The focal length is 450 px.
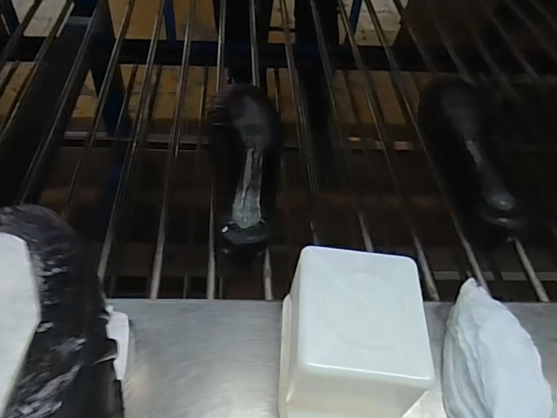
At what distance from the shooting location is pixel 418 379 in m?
0.32

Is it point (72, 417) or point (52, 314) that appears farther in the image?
point (52, 314)

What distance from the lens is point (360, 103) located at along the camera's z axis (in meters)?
1.16

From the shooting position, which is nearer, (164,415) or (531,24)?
(164,415)

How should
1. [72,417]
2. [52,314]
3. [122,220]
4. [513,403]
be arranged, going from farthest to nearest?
[122,220]
[513,403]
[52,314]
[72,417]

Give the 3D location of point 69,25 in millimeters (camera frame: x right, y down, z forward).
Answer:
(-531, -466, 1100)

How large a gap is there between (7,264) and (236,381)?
0.847ft

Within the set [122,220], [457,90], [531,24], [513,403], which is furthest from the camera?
[531,24]

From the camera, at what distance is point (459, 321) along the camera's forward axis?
17.06 inches

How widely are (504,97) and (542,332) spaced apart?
465 mm

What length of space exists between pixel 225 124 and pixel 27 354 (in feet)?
1.47

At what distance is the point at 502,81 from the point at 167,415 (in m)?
0.78

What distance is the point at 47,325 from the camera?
0.603ft

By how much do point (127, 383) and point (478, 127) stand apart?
0.56 metres

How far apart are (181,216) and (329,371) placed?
22.31 inches

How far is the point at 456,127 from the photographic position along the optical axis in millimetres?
633

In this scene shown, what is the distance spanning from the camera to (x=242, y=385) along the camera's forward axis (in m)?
0.41

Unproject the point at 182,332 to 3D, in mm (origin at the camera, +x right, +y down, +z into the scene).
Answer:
(-96, 122, 437)

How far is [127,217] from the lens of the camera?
92.2cm

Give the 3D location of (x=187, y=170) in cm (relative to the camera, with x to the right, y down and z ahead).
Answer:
(-18.2, -7.6, 88.1)

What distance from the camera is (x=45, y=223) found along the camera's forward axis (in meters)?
0.23

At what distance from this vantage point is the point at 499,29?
1.01 m

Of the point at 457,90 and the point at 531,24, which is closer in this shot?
the point at 457,90
